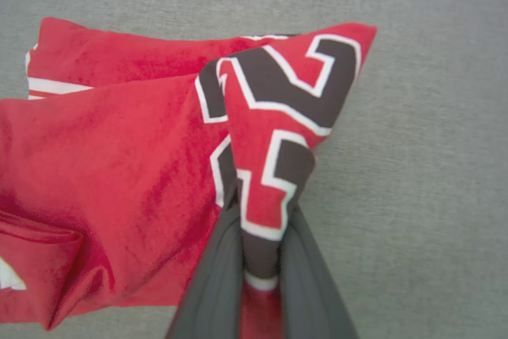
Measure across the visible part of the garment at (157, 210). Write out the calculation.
True size ≈ 16.9 cm
Edge pixels: (156, 304), (161, 40)
Size in pixels = √((161 - 156)² + (304 - 40)²) = 264 px
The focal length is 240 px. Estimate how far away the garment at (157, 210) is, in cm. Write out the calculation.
Distance = focal length · true size / size in pixels = 240 · 16.9 / 264 = 15.4 cm
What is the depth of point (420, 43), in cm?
16.6
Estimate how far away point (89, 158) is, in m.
0.144
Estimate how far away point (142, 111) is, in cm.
14.7
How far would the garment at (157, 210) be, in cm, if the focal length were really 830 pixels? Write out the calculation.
Distance = focal length · true size / size in pixels = 830 · 16.9 / 264 = 53.1 cm
